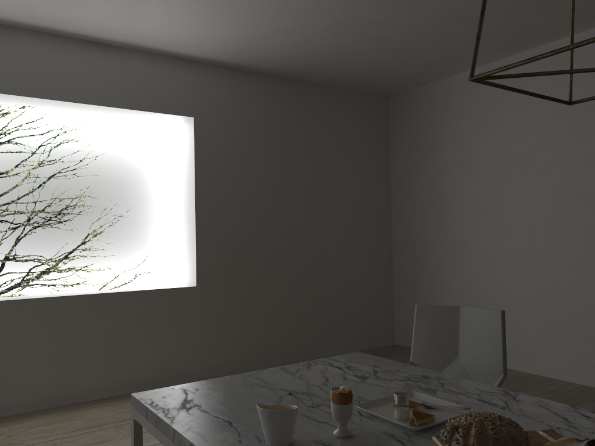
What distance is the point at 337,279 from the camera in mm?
4554

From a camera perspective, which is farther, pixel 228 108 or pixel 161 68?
pixel 228 108

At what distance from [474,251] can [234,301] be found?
1.97 metres

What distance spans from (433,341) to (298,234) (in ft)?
7.73

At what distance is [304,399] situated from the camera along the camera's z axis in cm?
140

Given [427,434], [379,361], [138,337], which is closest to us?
[427,434]

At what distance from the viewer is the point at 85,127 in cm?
380

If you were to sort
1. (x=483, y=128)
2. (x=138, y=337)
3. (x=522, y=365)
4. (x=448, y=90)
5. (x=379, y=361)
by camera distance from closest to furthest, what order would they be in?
(x=379, y=361), (x=138, y=337), (x=522, y=365), (x=483, y=128), (x=448, y=90)

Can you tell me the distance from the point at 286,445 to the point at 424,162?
12.6ft

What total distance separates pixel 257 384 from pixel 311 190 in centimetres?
298

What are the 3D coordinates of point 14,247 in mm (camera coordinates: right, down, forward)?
(-1928, 164, 3515)

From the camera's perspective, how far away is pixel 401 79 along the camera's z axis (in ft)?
14.6

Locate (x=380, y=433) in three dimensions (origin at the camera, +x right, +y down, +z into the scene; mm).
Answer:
(186, 470, 1149)

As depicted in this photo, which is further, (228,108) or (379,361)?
(228,108)

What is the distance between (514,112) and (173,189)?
271cm

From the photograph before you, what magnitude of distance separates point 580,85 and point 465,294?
178 cm

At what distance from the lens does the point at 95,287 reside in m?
3.80

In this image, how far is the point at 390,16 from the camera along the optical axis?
3161 millimetres

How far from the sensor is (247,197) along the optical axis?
13.4 feet

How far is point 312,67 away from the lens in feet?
13.4

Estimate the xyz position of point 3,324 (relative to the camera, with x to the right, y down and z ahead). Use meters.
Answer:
(-1.77, 0.61, 3.10)

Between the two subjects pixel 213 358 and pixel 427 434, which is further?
pixel 213 358

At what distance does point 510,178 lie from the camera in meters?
3.91
